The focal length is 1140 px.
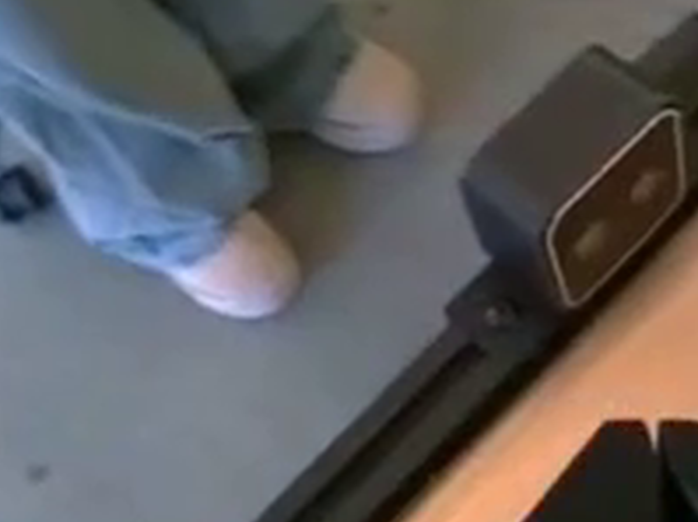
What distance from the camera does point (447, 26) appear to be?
49.59 inches

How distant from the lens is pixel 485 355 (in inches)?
11.10

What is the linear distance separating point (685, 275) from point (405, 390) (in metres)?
0.077

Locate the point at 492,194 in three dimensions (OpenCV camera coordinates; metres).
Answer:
(0.031, -0.014, 0.241)

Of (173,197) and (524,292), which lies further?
(173,197)

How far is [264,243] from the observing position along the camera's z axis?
111.2cm

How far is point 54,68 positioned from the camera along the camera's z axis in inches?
33.24

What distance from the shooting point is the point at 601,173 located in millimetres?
236

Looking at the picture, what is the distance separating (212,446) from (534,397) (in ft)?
2.816

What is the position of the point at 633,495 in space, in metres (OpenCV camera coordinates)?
(0.023, 0.019, 0.088)

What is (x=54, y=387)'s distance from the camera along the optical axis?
1.181 m

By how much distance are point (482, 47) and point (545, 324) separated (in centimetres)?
99.6

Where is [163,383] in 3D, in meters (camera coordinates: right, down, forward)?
(-0.174, 0.121, 1.153)

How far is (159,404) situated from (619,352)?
2.964 feet

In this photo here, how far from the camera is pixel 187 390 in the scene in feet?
3.749

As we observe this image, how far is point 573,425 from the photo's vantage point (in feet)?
0.909

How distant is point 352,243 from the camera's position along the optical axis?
116.8 centimetres

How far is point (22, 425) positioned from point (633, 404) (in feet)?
3.226

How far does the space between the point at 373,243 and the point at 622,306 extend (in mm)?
877
